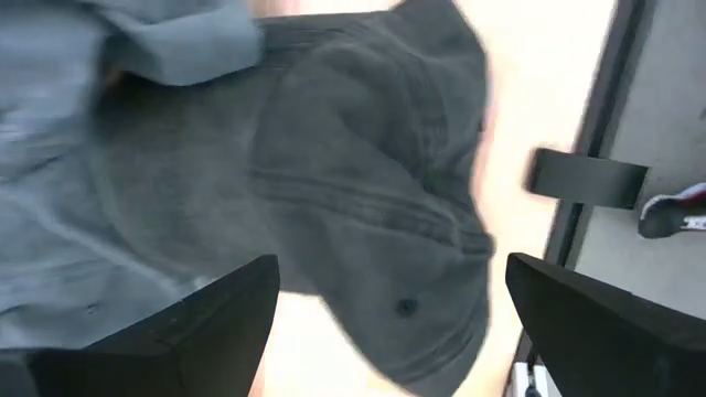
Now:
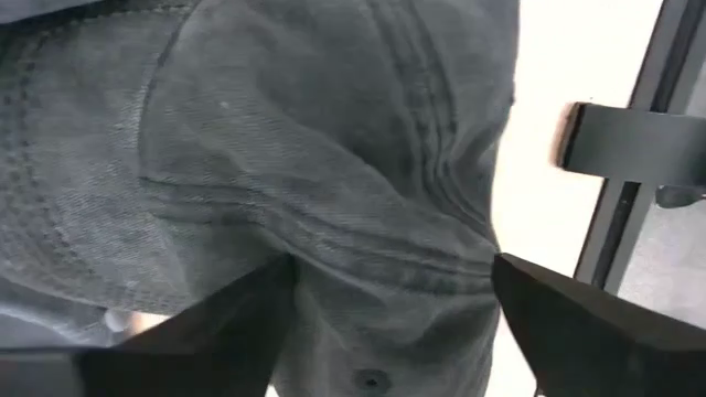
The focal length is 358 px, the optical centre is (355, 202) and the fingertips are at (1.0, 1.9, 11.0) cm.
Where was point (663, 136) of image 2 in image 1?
[597, 172]
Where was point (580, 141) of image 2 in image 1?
[543, 174]
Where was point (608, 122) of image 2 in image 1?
[561, 162]
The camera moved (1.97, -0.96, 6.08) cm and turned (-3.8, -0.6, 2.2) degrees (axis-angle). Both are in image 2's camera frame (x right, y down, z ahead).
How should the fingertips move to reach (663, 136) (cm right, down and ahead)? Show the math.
Same point in image 1: (597, 172)
Lens distortion: small
Without the rotation = (597, 172) rotated by (3.8, 0.6, -2.2) degrees = (603, 138)
Shift in x = 603 - 663 = -60 px
Pixels from centre = 603 - 355 = 248 px
Depth = (focal length * move right - pixels from centre * move ahead) / shift = (358 * 1.97 - 248 * 6.08) / (-60) = (705.26 - 1507.84) / (-60) = -802.58 / (-60) = 13.4 cm
Right of the camera: about 11.7 cm
Down from the camera: about -2.5 cm
From the fingertips = (right, down, depth) - fingertips = (11.7, -2.5, 13.4) - (1.0, 1.9, 11.0) = (10.7, -4.4, 2.4) cm
Is that point where the fingertips would close? no
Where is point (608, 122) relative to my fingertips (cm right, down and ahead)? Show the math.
Same point in image 1: (561, 162)
Lens distortion: small
Without the rotation = (561, 162) rotated by (3.8, 0.6, -2.2) degrees = (566, 129)
Shift in x = 566 - 608 = -42 px
Pixels from centre = 566 - 355 = 211 px
Depth = (focal length * move right - pixels from centre * move ahead) / shift = (358 * 1.97 - 211 * 6.08) / (-42) = (705.26 - 1282.88) / (-42) = -577.62 / (-42) = 13.8 cm
Right of the camera = (x - centre x) * depth / focal length = (608 - 355) * 13.8 / 358 = 9.8 cm
Down from the camera = (y - centre y) * depth / focal length = (122 - 202) * 13.8 / 358 = -3.1 cm
From the fingertips = (right, down, depth) - fingertips = (9.8, -3.1, 13.8) - (1.0, 1.9, 11.0) = (8.8, -5.0, 2.8) cm
Is that point where the fingertips would close? no
